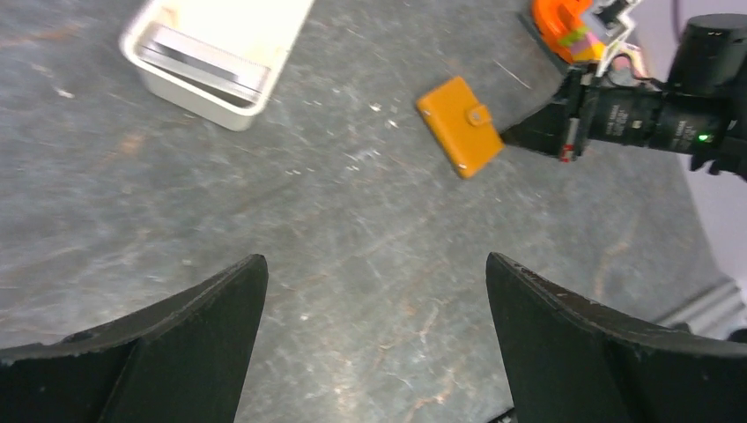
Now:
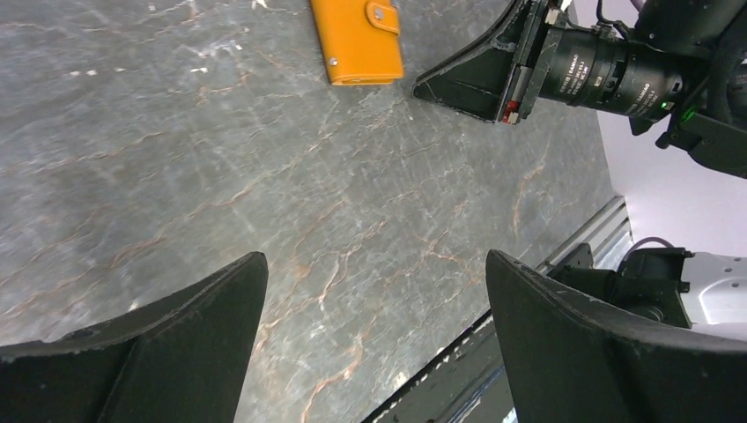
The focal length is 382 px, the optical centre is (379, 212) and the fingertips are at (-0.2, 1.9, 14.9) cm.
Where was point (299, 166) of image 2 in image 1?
[412, 233]
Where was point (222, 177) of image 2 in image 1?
[362, 238]
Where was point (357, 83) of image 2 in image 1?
[457, 172]
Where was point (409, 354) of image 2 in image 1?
[493, 396]
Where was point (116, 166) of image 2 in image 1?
[304, 227]
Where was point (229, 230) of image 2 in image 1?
[364, 274]
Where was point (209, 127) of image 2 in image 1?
[357, 205]
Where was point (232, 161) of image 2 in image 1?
[368, 228]
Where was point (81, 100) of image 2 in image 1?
[290, 188]
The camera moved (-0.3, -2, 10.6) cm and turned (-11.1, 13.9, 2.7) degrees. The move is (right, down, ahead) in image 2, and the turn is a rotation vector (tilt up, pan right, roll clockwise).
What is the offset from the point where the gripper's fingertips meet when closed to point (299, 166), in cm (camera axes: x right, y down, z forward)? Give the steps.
In image 1: (412, 233)
Lens distortion: small
Without the rotation = (412, 233) rotated by (11.1, -13.9, -2.7) degrees = (318, 159)
Disparity in x = 318 - 299 = 19 px
Pixels from centre = 318 - 379 = -61 px
Depth = (focal length * move right - pixels from centre * move ahead) / disparity = (382 * (-0.3) - (-61) * 10.6) / 19 = (-114.6 - (-646.6)) / 19 = 532 / 19 = 28.0 cm
Right of the camera = (x - centre x) * depth / focal length = (299 - 379) * 28.0 / 382 = -5.9 cm
Down from the camera = (y - centre y) * depth / focal length = (166 - 212) * 28.0 / 382 = -3.4 cm
From the fingertips = (right, down, depth) - fingertips = (-5.9, -3.4, 28.0) - (-0.2, 1.9, 14.9) = (-5.7, -5.3, 13.1) cm
Would the fingertips close on that exact spot? no
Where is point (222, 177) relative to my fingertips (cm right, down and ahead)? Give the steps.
In image 1: (362, 238)
Lens distortion: small
Without the rotation = (362, 238) rotated by (11.1, -13.9, -2.7) degrees = (265, 166)
Disparity in x = 265 - 222 = 43 px
Pixels from centre = 265 - 379 = -114 px
Depth = (focal length * move right - pixels from centre * move ahead) / disparity = (382 * (-0.3) - (-114) * 10.6) / 43 = (-114.6 - (-1208.4)) / 43 = 1093.8 / 43 = 25.4 cm
Right of the camera = (x - centre x) * depth / focal length = (222 - 379) * 25.4 / 382 = -10.4 cm
Down from the camera = (y - centre y) * depth / focal length = (177 - 212) * 25.4 / 382 = -2.3 cm
From the fingertips = (right, down, depth) - fingertips = (-10.4, -2.3, 25.4) - (-0.2, 1.9, 14.9) = (-10.2, -4.2, 10.5) cm
Would the fingertips close on that exact spot? no
